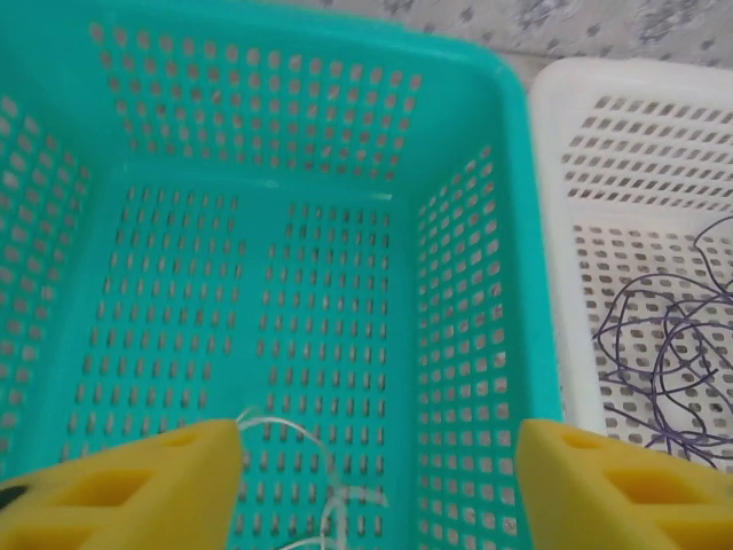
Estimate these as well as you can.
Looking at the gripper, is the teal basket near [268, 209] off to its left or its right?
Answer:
left
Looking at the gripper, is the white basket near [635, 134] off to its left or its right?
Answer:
right
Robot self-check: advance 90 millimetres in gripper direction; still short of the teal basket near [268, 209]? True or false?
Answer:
true
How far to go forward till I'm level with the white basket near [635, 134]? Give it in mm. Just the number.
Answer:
224
